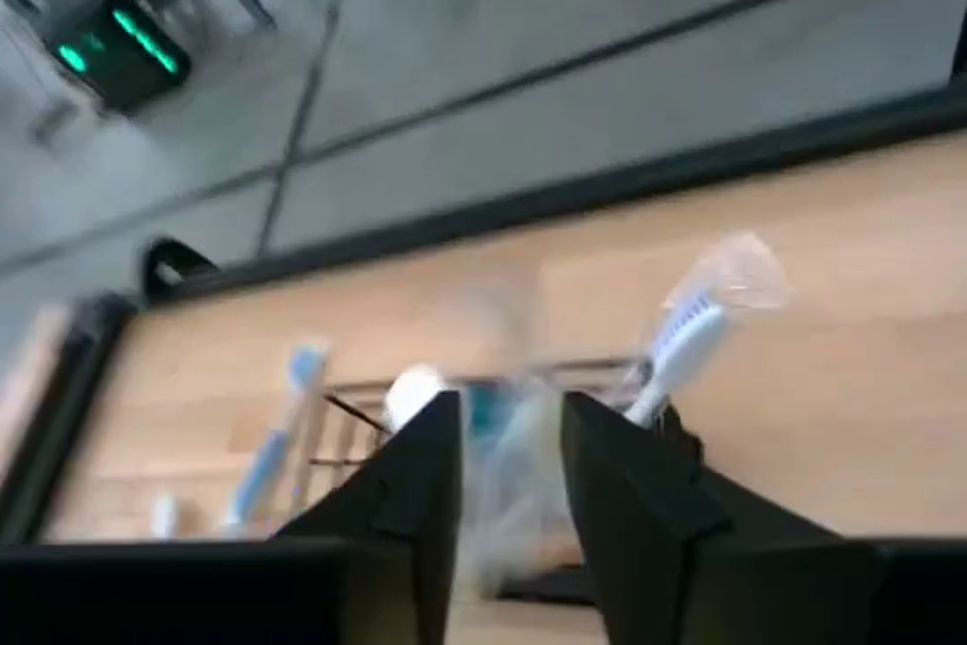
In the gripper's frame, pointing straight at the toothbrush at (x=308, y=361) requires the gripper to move down.
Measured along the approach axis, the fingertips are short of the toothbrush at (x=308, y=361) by 0.297 metres.
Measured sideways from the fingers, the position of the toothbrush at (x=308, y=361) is 0.126 metres to the left.
